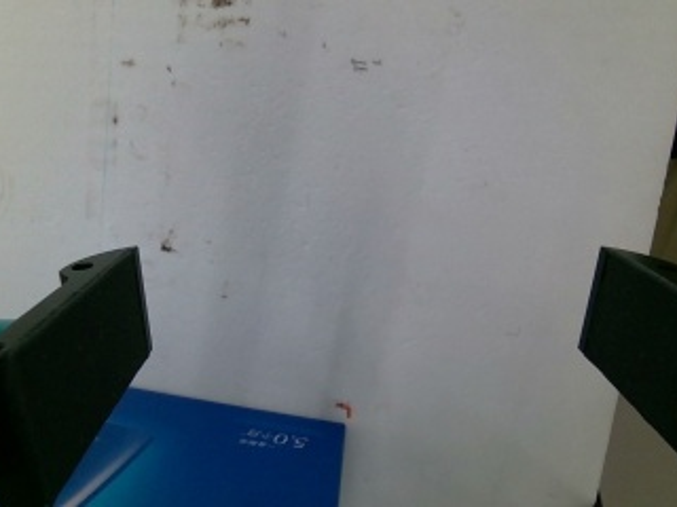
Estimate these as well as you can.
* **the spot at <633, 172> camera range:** 23.9 centimetres
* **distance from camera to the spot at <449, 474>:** 26.1 centimetres
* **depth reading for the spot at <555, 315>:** 24.9 centimetres
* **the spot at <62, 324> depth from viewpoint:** 6.9 centimetres
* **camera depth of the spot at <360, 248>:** 25.1 centimetres
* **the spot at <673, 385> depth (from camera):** 7.7 centimetres
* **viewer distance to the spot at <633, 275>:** 8.6 centimetres
